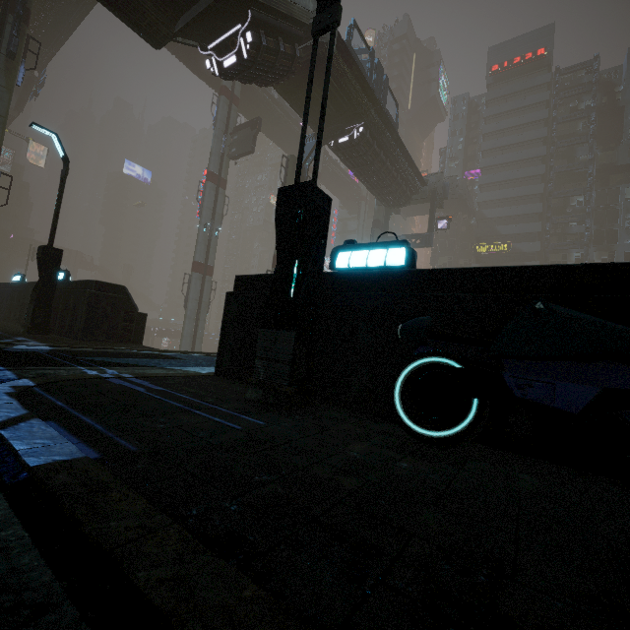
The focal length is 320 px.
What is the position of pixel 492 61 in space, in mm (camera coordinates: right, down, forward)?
(30459, -43453, 54000)

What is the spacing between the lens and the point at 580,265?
3211 mm

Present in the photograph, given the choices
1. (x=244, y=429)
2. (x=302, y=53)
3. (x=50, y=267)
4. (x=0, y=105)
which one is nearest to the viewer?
(x=244, y=429)

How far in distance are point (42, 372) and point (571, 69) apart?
75027 millimetres

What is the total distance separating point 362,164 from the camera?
26.2m

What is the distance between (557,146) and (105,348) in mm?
63682

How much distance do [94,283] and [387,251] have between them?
987 centimetres

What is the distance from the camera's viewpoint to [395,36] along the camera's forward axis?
2692 inches

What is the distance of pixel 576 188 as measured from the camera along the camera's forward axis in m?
45.9

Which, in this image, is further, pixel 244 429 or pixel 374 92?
pixel 374 92

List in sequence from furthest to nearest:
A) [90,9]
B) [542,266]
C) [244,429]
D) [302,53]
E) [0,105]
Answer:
[90,9] > [0,105] > [302,53] > [542,266] > [244,429]

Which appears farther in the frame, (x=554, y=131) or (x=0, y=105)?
(x=554, y=131)

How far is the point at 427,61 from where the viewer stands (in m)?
67.6

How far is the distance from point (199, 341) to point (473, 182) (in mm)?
53587

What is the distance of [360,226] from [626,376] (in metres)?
56.8

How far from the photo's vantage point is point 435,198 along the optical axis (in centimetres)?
3484

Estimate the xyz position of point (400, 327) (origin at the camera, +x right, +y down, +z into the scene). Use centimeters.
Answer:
(97, 14, 360)

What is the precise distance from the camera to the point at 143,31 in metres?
13.9

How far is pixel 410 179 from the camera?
30.0 m

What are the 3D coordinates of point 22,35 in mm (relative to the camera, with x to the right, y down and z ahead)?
(-17940, -17096, 19297)

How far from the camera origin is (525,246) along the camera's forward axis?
156 ft

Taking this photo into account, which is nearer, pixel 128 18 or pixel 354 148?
pixel 128 18

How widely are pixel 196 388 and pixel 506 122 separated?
65.8 meters
